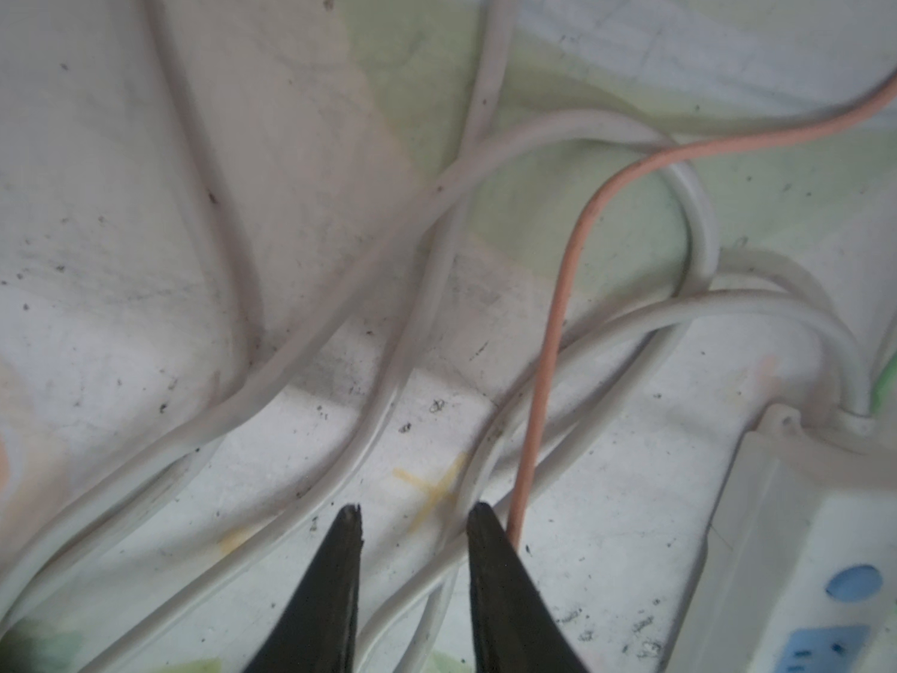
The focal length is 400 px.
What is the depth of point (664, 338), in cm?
12.5
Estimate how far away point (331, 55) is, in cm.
9.4
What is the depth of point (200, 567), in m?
0.125
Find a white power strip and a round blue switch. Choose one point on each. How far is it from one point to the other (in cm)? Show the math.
White power strip: pixel (824, 521), depth ≈ 11.9 cm
Round blue switch: pixel (856, 584), depth ≈ 12.9 cm
Gap in the image plane ≈ 3.2 cm
Depth gap = 12.9 − 11.9 = 1.0 cm
Total distance = √(gap in the image plane² + depth gap²) = √(3.2² + 1.0²) = 3.4 cm
